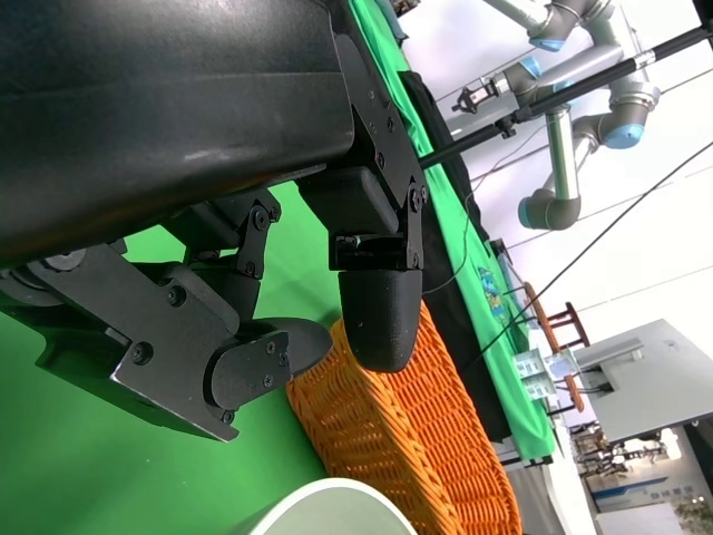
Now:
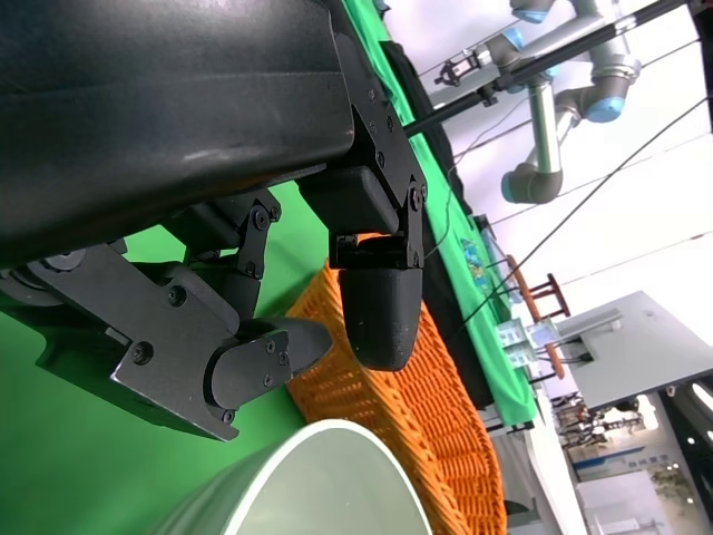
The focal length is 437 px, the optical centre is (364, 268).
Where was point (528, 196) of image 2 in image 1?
[545, 222]
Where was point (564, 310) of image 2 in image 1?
[583, 339]
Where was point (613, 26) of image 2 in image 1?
[633, 60]
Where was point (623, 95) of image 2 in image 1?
[642, 122]
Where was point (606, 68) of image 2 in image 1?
[624, 95]
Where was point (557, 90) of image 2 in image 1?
[575, 117]
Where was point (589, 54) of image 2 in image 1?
[607, 81]
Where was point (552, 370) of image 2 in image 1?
[571, 402]
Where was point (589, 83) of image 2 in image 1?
[607, 109]
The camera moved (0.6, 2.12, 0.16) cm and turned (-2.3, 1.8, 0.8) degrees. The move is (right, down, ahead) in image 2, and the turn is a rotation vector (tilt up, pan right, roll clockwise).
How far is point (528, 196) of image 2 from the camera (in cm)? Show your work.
In image 1: (545, 222)
Lens distortion: small
Without the rotation = (545, 222) rotated by (2.3, -1.8, -0.8) degrees = (529, 202)
Parallax in y = 202 - 196 = 6 px, too small to triangulate
Depth ≈ 144.0 cm
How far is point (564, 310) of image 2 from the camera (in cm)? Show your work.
In image 1: (583, 339)
Lens distortion: small
Without the rotation = (583, 339) rotated by (2.3, -1.8, -0.8) degrees = (566, 317)
Parallax in y = 317 - 310 = 7 px, too small to triangulate
Depth ≈ 114.7 cm
